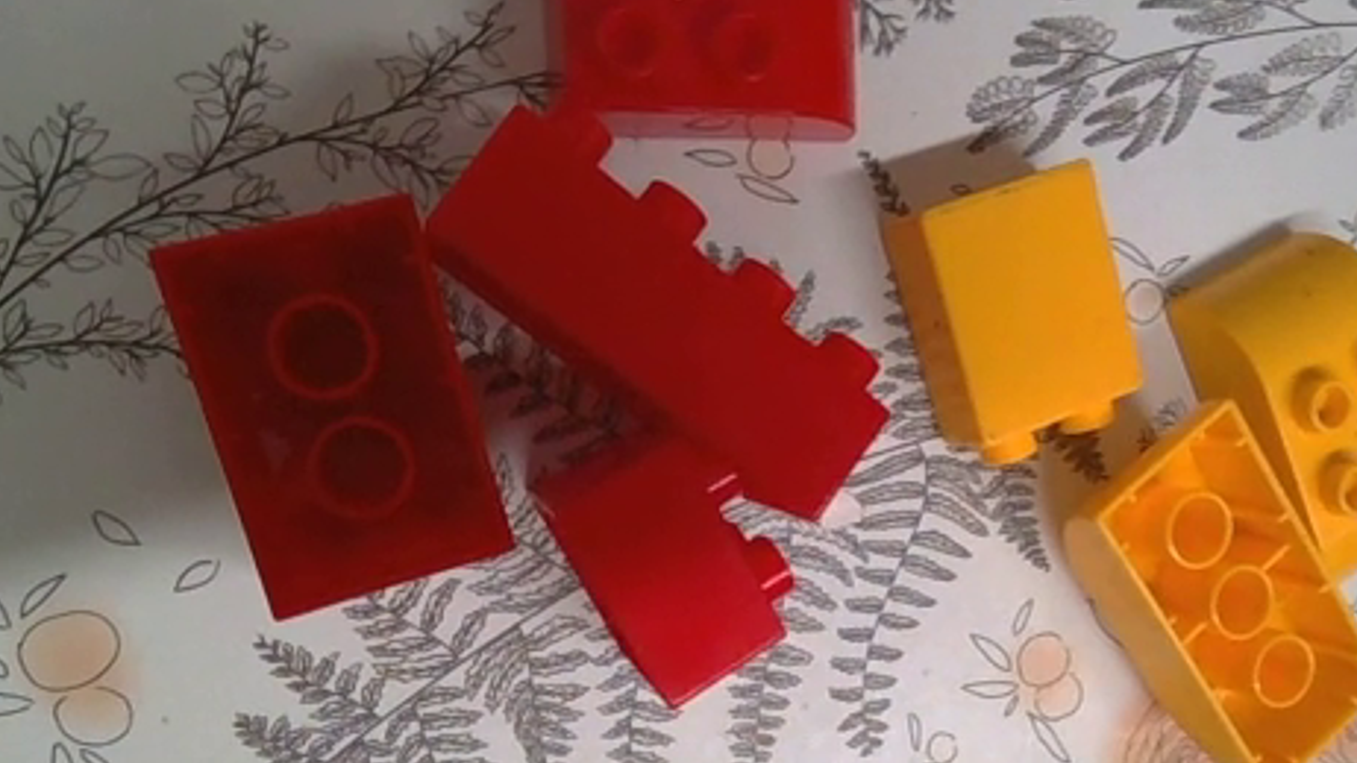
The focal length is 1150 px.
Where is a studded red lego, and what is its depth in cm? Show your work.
Pixel: (309, 318)
Endpoints: (279, 224), (390, 583)
Size in the image = √((390 - 279)² + (583 - 224)²) = 376 px
Physical size ≈ 4.7 cm
Depth = focal length × physical size / size in the image = 1150 × 4.7 / 376 = 14.4 cm
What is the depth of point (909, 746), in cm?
20.1
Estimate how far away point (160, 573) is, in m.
0.16
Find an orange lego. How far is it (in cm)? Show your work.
Pixel: (1196, 564)
Endpoints: (1132, 660), (1313, 557)
Size in the image = √((1313 - 1132)² + (660 - 557)²) = 208 px
Physical size ≈ 3.5 cm
Depth = focal length × physical size / size in the image = 1150 × 3.5 / 208 = 19.4 cm
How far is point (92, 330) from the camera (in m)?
0.15
